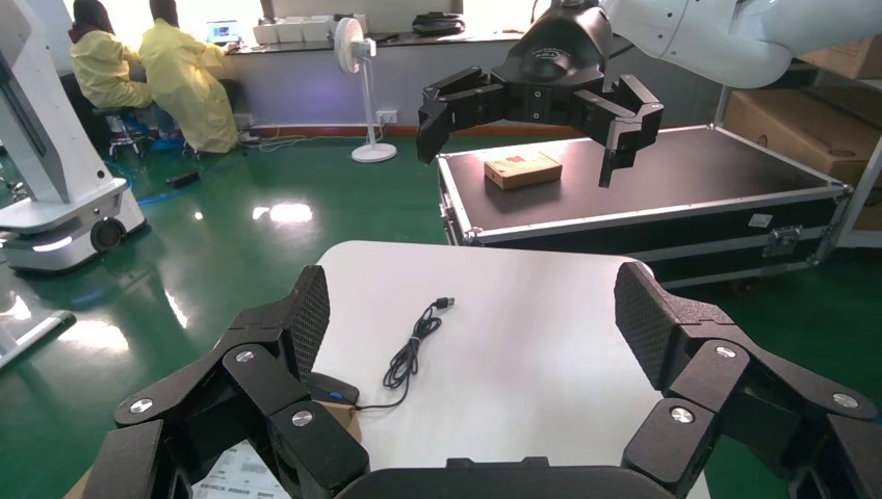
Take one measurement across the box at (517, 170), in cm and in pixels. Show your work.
Actual size ~ 27.4 cm
Edge pixels: (487, 176), (559, 163)
Size in the image = sqrt((559 - 487)**2 + (176 - 163)**2) = 73 px
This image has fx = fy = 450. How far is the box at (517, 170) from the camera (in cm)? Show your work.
Distance = focal length * actual size / size in the image = 450 * 27.4 / 73 = 168.9 cm
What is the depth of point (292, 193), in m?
2.961
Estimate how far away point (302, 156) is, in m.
3.513
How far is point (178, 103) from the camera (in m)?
3.282
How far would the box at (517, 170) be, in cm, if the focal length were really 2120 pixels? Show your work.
Distance = focal length * actual size / size in the image = 2120 * 27.4 / 73 = 795.7 cm
